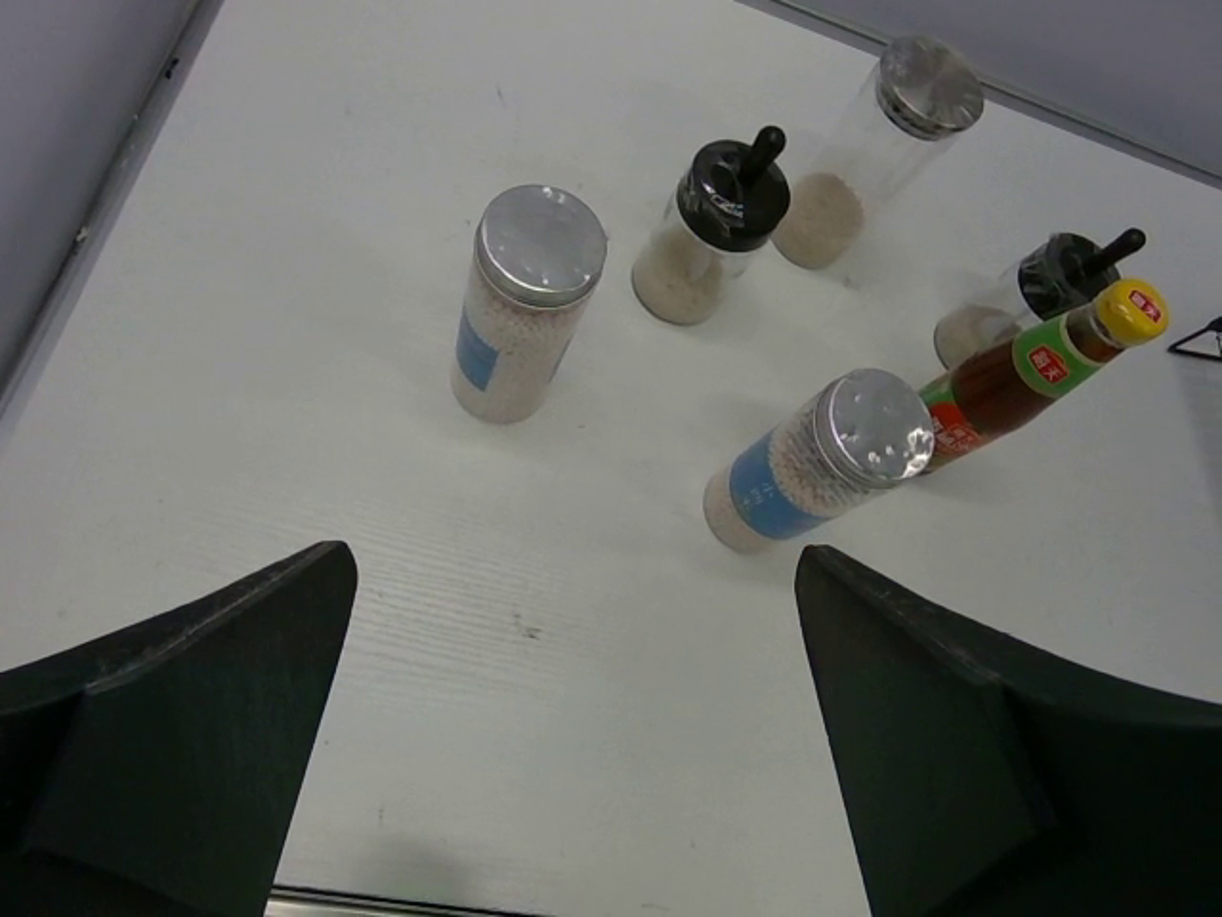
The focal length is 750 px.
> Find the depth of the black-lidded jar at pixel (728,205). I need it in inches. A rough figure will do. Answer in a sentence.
The depth of the black-lidded jar at pixel (728,205) is 16 in.
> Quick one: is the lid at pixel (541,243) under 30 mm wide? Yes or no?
no
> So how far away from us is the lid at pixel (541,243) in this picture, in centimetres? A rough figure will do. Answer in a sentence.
The camera sees the lid at pixel (541,243) at a depth of 32 cm.
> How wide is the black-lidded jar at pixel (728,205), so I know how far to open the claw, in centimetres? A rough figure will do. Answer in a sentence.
For the black-lidded jar at pixel (728,205), the width is 6 cm.
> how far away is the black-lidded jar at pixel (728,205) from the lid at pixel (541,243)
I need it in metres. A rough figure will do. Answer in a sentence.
The distance separating the lid at pixel (541,243) and the black-lidded jar at pixel (728,205) is roughly 0.14 m.
